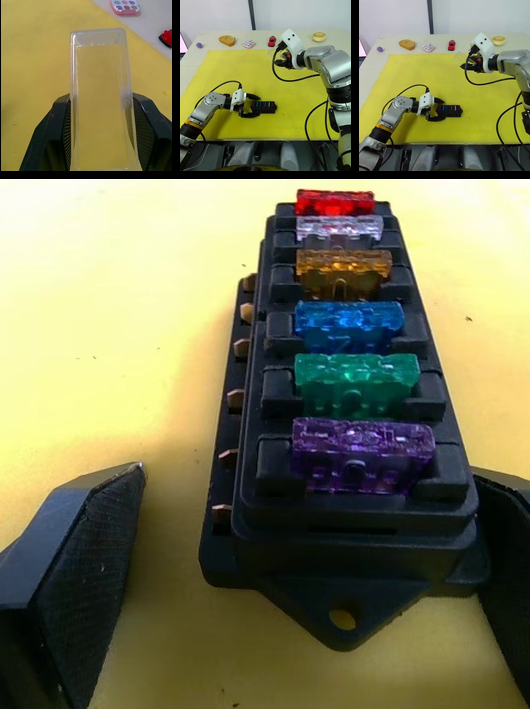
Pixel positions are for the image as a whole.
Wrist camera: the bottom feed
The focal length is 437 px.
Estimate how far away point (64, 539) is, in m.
0.065
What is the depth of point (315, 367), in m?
0.085
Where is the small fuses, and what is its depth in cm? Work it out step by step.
Position in the image: (349, 345)
Edge pixels: (294, 327), (402, 327)
Apparent span = 402 - 294 = 108 px
True span ≈ 2.4 cm
Distance from the camera = focal length · true span / apparent span = 437 · 2.4 / 108 = 9.7 cm
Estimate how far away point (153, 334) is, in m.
0.140
